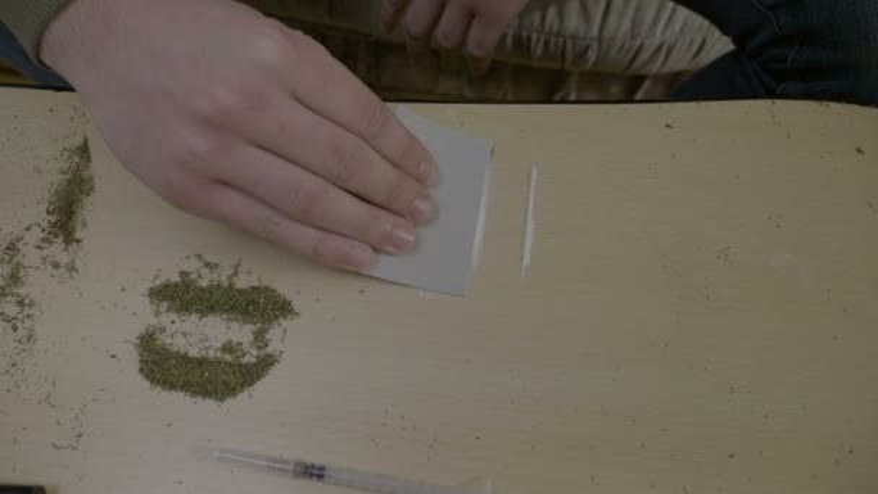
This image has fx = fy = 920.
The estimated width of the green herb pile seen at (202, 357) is 65 millimetres.
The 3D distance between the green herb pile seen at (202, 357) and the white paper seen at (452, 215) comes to 119 millimetres.
